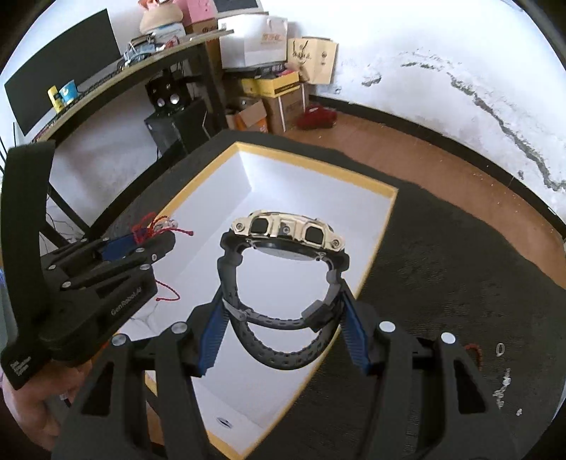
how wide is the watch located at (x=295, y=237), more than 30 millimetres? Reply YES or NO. YES
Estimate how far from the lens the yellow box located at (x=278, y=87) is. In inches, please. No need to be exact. approximately 40 inches
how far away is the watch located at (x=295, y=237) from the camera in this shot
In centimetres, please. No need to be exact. approximately 9 centimetres
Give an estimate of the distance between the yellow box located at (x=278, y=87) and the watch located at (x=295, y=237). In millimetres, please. approximately 1242 millimetres
